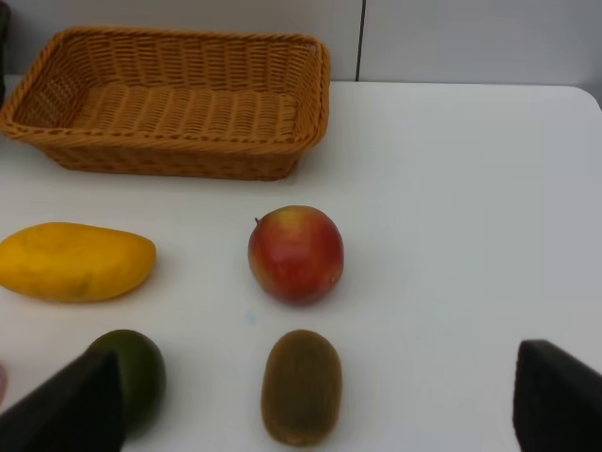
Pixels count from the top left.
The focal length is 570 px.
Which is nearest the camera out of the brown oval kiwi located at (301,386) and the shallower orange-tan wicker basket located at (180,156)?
the brown oval kiwi

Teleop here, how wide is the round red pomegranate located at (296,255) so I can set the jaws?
7.3 cm

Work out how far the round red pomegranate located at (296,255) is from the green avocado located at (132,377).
13.8 cm

